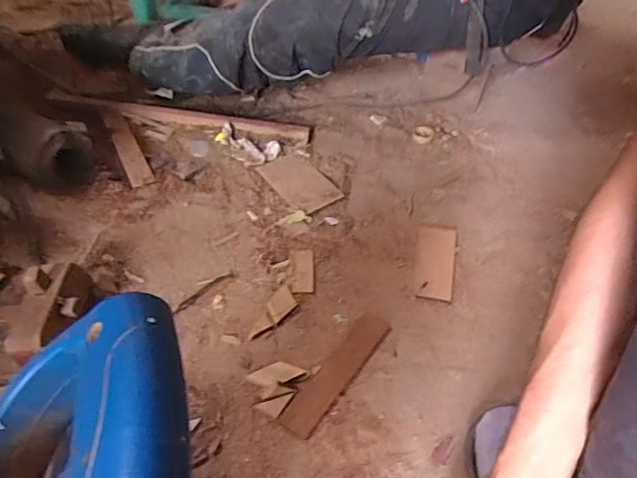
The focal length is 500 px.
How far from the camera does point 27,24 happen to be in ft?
4.351

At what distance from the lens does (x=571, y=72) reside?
1142 millimetres

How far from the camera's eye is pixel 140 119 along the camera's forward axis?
94.0cm

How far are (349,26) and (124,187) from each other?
438mm

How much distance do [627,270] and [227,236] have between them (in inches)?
21.00

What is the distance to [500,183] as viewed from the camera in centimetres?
85.2

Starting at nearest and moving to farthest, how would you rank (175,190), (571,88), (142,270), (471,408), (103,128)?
1. (471,408)
2. (142,270)
3. (175,190)
4. (103,128)
5. (571,88)

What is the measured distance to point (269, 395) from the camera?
21.83 inches

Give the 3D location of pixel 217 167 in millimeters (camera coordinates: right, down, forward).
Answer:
(-177, -124, 867)

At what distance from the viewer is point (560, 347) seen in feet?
1.244

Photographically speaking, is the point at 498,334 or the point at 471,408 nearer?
the point at 471,408

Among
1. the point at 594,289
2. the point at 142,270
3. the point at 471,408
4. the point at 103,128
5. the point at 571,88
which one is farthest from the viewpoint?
the point at 571,88

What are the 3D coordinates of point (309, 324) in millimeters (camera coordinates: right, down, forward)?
(-12, 110, 640)

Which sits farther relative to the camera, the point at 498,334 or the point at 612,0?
the point at 612,0

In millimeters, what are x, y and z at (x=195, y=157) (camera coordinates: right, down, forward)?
(-223, -148, 901)

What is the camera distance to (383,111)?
1.001 meters

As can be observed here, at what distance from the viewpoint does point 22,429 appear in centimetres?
22.1

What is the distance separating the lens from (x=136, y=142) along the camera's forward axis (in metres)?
0.904

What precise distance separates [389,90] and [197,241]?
0.543 m

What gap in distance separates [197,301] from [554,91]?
0.941 m

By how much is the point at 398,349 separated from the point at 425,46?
0.534 m

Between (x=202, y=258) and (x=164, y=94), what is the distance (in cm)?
44.2
